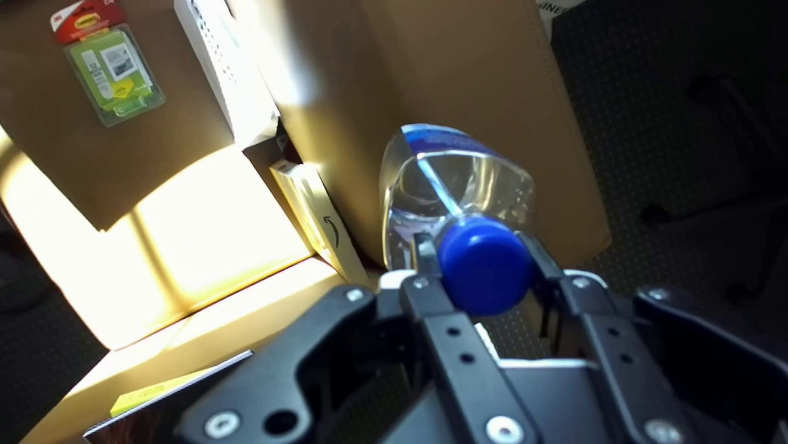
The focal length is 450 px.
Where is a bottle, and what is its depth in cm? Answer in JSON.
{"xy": [455, 190], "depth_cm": 18.2}
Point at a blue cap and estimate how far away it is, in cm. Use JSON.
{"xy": [485, 259], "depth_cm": 14.6}
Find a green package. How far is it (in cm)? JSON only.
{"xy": [108, 62], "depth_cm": 65.6}
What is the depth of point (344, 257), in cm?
59.1
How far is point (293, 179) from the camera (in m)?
0.577
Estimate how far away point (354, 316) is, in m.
0.115
